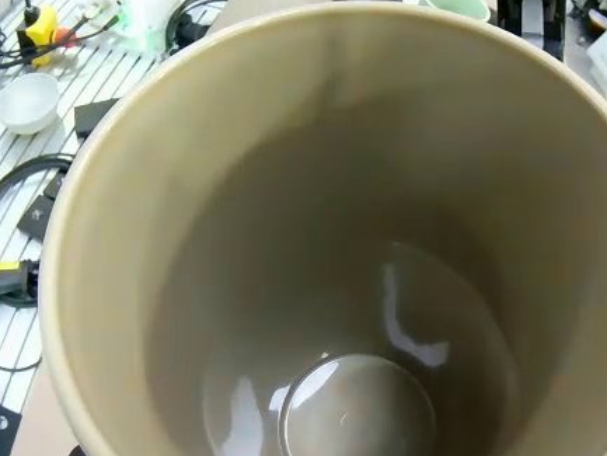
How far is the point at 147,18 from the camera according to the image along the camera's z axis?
84.1 cm

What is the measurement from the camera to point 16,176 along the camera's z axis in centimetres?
68.0

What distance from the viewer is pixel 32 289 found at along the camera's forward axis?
22.87 inches

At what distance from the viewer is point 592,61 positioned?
7.438 feet

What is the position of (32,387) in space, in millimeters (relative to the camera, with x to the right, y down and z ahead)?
(-257, 147, 415)

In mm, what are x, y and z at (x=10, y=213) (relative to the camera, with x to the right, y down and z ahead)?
(-427, -20, 656)

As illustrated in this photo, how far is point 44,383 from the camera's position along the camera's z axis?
42.0cm

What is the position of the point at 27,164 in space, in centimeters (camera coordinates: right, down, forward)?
(-41.9, -9.4, 68.8)

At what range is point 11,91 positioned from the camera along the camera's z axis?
713 millimetres

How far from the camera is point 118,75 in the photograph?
0.819m

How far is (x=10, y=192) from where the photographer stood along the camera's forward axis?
67.4 cm

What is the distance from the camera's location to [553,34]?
0.180 metres
